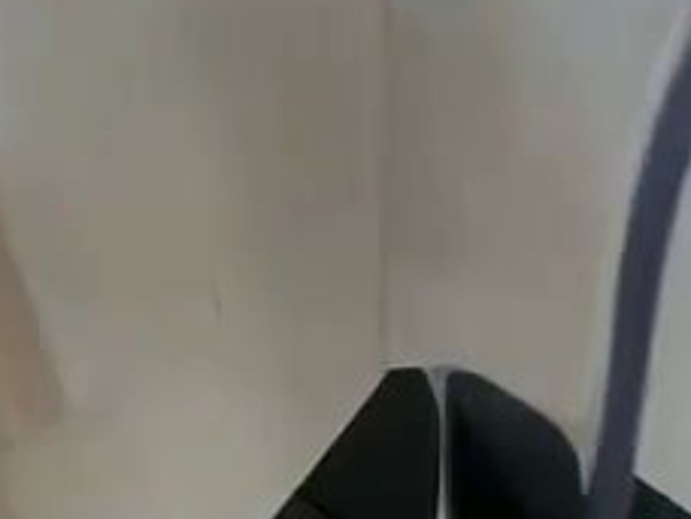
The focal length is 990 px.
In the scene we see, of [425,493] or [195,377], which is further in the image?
[195,377]

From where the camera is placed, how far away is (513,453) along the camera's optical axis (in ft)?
0.273

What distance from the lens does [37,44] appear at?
156 mm

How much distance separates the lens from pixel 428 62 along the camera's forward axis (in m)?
0.173

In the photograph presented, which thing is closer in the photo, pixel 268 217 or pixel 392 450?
pixel 392 450

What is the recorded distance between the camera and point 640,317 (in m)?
0.192

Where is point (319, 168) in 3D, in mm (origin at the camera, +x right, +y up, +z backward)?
(-4, 16, -171)

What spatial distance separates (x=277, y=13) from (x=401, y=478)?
106 mm

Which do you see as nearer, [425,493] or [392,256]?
[425,493]

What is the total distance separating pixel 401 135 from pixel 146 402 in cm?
6.4

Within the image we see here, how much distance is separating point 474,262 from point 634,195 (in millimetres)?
35

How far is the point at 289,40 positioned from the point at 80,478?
8.2 centimetres

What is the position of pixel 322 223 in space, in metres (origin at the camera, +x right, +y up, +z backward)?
(-0.004, 0.006, -0.173)

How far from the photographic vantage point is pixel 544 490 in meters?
0.076

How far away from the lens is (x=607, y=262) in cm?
18.8

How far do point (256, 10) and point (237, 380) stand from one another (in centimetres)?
6.3

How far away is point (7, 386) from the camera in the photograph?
0.164m

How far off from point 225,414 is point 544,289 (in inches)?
2.49

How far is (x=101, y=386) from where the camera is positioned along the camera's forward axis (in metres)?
0.168

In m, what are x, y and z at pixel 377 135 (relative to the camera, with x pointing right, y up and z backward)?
(0.006, 0.022, -0.173)

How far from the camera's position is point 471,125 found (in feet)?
0.580
